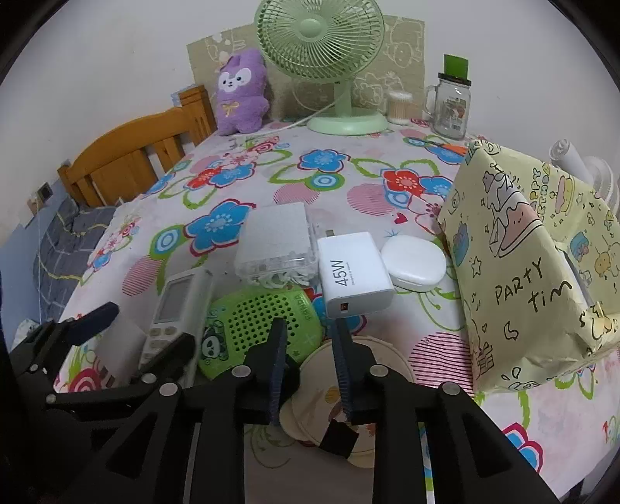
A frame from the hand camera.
<question>Please identify which of point (223, 119) and point (406, 264) is nearest the camera.</question>
<answer>point (406, 264)</answer>
<question>What's the distance to point (478, 349) from the camera position? Round it.</question>
<answer>about 11 centimeters</answer>
<question>Range to point (378, 311)? Round it.</question>
<answer>about 16 centimeters</answer>
<question>Is the separation between point (295, 235) and the camera under 31 centimeters? Yes or no?</question>
<answer>yes</answer>
<question>Taking depth into account, what's the distance between point (224, 103) and point (203, 121)? Round it.</question>
<answer>about 13 centimeters</answer>
<question>Say the depth of point (224, 103). Round it.</question>
<answer>about 42 centimeters</answer>
<question>In three-dimensional space, how far apart are point (223, 119) and point (478, 349)? Round it.</question>
<answer>about 59 centimeters</answer>
